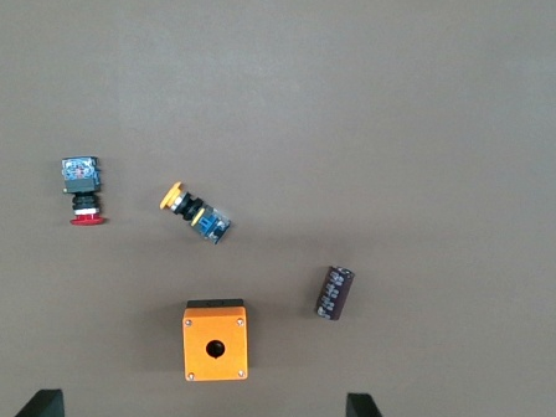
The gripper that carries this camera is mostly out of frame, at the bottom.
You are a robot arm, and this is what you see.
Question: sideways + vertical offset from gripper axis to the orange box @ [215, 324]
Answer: Left 15 millimeters, then down 91 millimeters.

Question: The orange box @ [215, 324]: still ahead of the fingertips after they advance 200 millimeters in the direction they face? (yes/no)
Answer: Yes.

